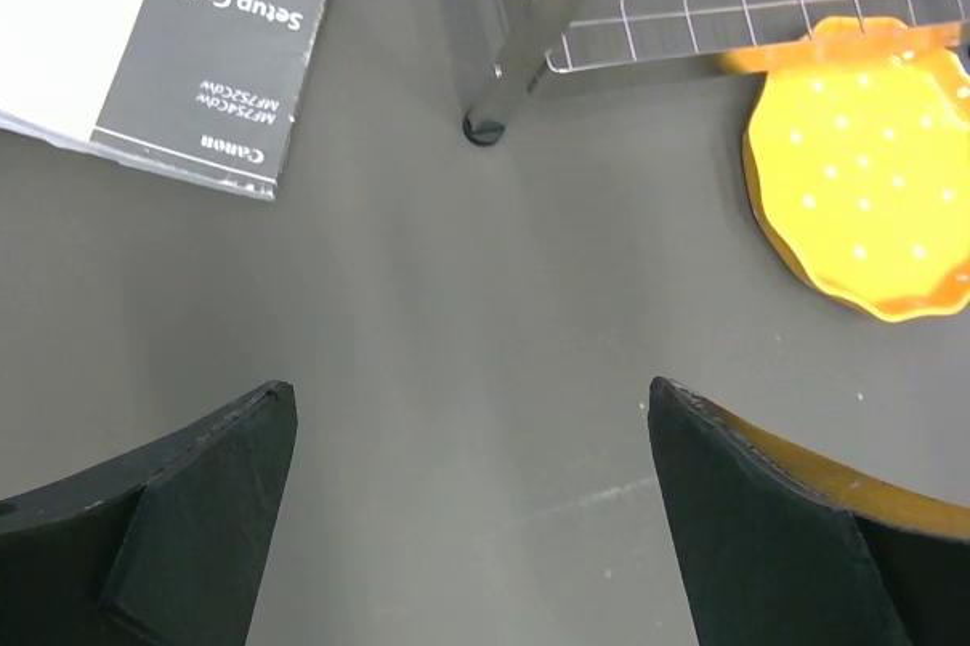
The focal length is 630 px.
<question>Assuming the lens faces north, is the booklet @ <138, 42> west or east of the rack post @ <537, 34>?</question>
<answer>West.</answer>
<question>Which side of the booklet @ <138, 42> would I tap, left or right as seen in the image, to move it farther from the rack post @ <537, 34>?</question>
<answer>Right.</answer>
